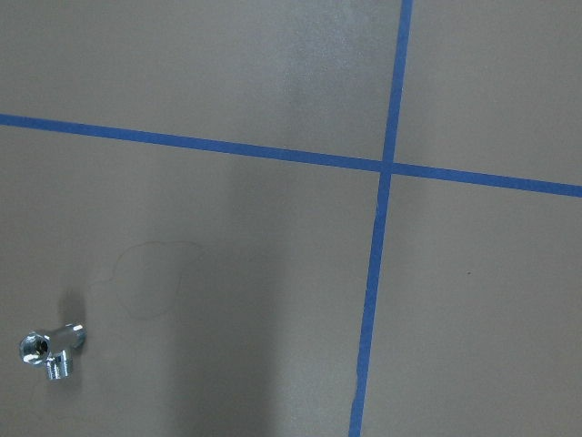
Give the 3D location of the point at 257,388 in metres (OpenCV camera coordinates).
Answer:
(-0.029, 0.150, 0.369)

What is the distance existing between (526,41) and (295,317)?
1.083 feet

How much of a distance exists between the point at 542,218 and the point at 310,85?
0.241m

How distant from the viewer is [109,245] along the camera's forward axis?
0.380 m

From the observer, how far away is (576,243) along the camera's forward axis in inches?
14.64

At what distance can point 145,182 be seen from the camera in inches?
15.13

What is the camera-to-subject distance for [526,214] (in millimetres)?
375

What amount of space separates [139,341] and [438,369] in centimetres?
26.5

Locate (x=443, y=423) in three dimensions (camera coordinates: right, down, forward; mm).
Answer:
(132, 179, 363)

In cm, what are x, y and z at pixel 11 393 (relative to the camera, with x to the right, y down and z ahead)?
(-25.0, 15.8, 37.2)

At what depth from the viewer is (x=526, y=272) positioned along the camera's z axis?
37.1 cm

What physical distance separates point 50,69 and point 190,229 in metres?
0.203

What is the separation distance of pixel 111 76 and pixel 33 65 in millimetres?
76

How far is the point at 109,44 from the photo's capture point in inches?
15.54

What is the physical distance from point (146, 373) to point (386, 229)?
9.77 inches

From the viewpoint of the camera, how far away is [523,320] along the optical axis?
368 millimetres

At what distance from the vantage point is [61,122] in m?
0.390

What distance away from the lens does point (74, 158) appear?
1.270 feet
